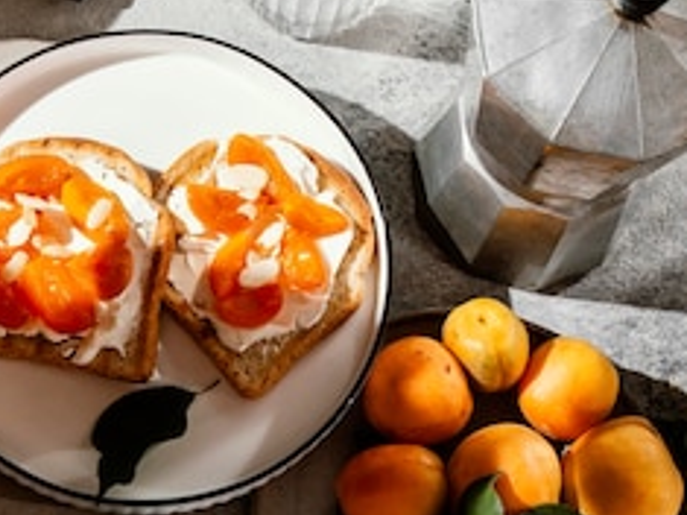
> what depth is the white plate with toast @ [68, 405] at
Measure in centimetres.
129 centimeters
> what depth is the point at [209, 493] at
Measure in centimetres.
127 centimeters
> what depth is the point at [147, 59] at
Measure in centimetres.
132 centimeters
> what depth is the point at [165, 299] at
Measure in centimetres.
128 centimeters
> what depth is the point at [86, 83] at
Measure in centimetres.
132 centimeters
> Distance from the point at [209, 493] to the white plate with toast @ [68, 405]? Measure in centimetres.
8 centimeters
> What's the spatial distance between the point at [165, 299] and the point at [147, 59]? Measure in centimetres.
12 centimeters
